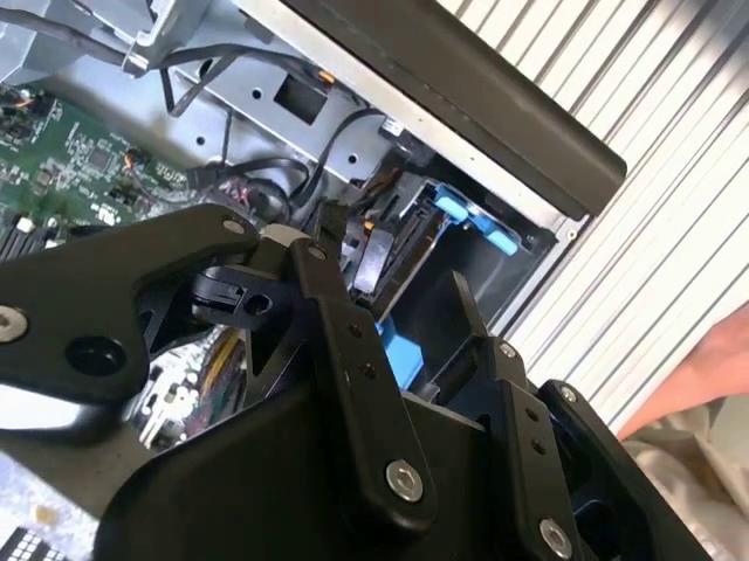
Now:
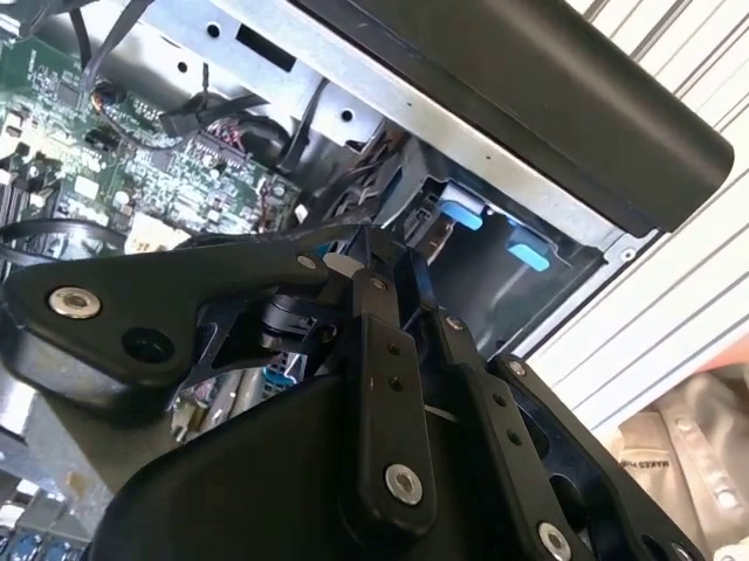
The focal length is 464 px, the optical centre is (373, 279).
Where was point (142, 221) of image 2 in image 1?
hidden
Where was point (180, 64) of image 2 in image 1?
[199, 138]
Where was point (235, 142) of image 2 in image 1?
[242, 198]
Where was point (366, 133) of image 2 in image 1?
[367, 173]
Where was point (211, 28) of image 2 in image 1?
[255, 92]
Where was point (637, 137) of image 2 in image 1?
[565, 147]
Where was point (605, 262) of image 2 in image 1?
[557, 241]
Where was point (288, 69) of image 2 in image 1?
[310, 123]
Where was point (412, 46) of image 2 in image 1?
[423, 82]
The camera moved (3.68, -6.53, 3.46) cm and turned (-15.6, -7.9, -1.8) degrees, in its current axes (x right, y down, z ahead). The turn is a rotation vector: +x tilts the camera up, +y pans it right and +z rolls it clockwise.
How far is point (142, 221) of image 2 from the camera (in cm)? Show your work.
Same point in image 1: hidden, so can't triangulate
Depth ≈ 30.9 cm
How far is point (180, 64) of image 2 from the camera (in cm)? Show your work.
Same point in image 1: (199, 138)
Lens distortion: small
Without the rotation = (199, 138) rotated by (15.6, 7.9, 1.8) degrees = (258, -12)
Disparity in x = 258 - 180 = 78 px
Pixels from centre = 258 - 373 = -115 px
Depth = (focal length * move right - pixels from centre * move ahead) / disparity = (464 * 3.68 - (-115) * 3.46) / 78 = (1707.52 - (-397.9)) / 78 = 2105.42 / 78 = 27.0 cm
